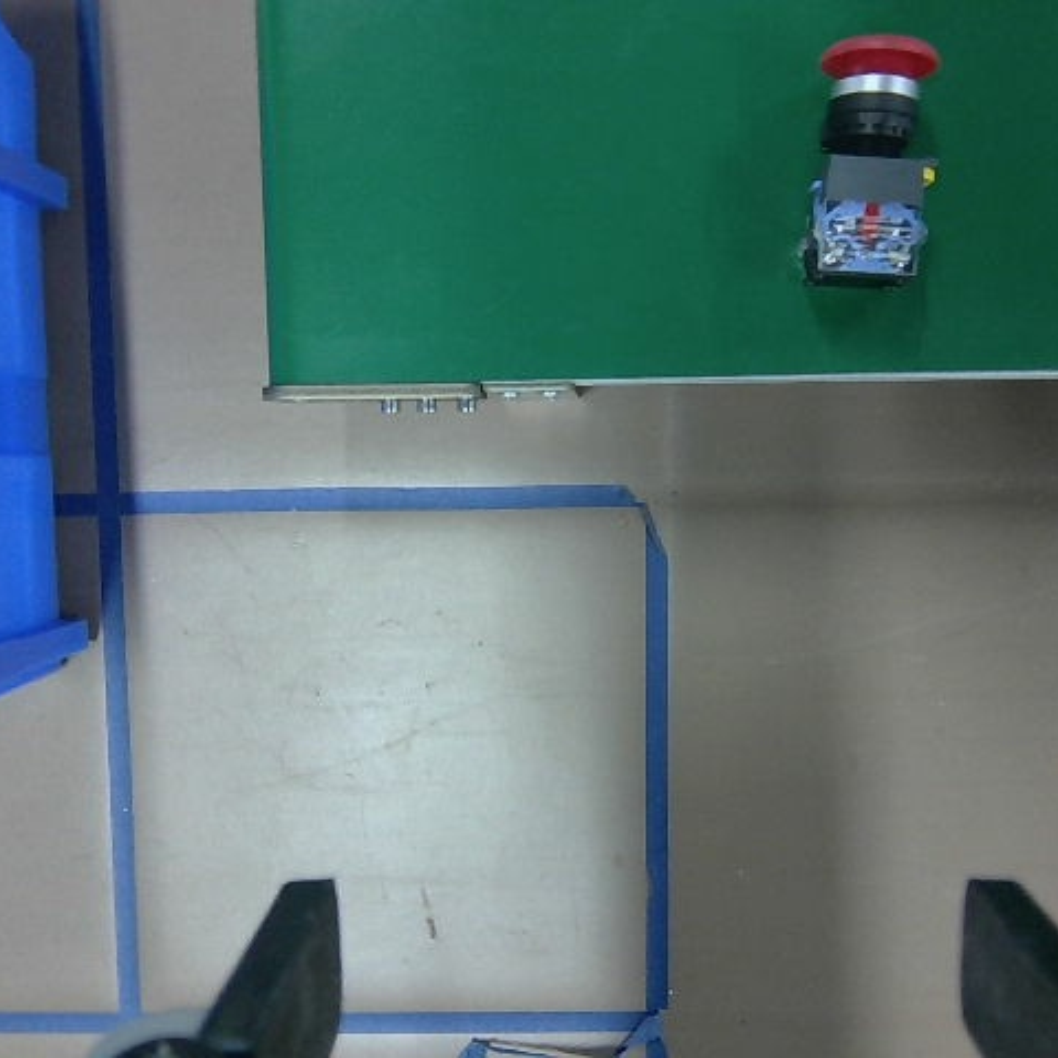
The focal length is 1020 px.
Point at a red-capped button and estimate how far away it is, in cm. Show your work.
Location: (880, 54)
Edges: (823, 57), (940, 57)
Size in pixels = 940 - 823 = 117 px
Physical size ~ 3.9 cm
Depth = focal length * physical size / size in pixels = 1020 * 3.9 / 117 = 34.0 cm
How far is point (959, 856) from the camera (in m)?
0.458
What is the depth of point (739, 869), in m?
0.458
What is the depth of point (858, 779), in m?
0.455
